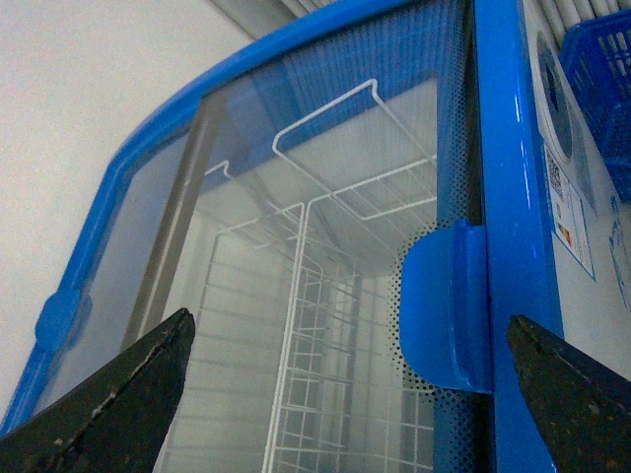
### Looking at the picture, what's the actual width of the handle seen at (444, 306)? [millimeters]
~40mm

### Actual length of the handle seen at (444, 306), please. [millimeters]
~77mm

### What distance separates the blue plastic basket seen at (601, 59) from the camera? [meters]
~0.804m

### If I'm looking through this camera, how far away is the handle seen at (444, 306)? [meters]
~0.176m

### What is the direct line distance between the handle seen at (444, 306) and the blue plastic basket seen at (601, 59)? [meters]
~0.918m

